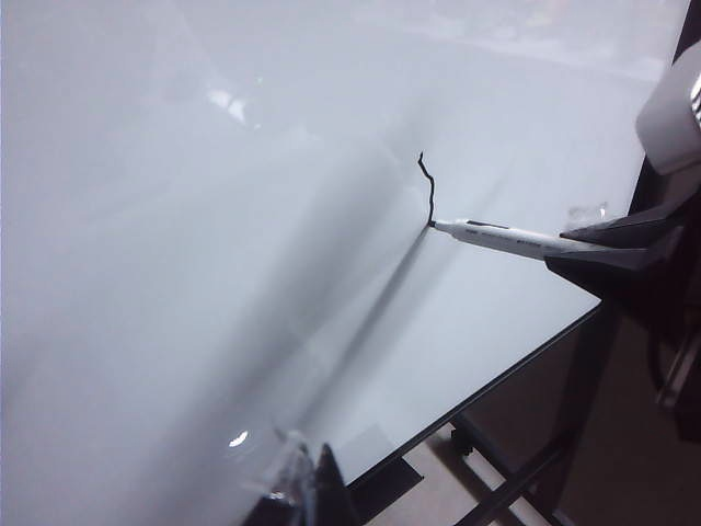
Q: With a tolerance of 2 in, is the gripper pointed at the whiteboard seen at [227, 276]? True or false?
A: false
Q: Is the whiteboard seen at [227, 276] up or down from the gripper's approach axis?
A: It's down.
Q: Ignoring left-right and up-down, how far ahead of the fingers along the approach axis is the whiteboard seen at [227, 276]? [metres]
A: Something like 0.163 m.
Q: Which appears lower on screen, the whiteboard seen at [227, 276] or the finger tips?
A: The finger tips are lower in the picture.
